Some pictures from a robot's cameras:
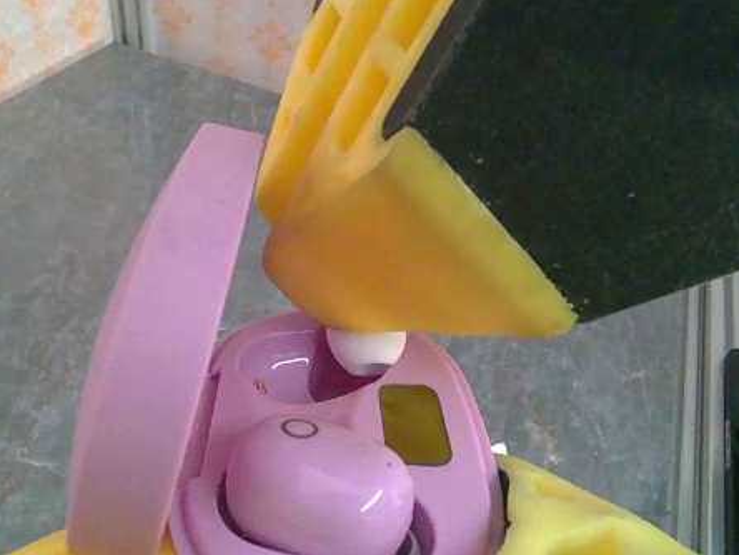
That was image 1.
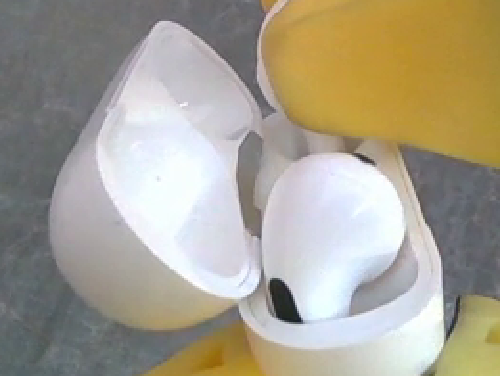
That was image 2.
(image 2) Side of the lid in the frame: left.
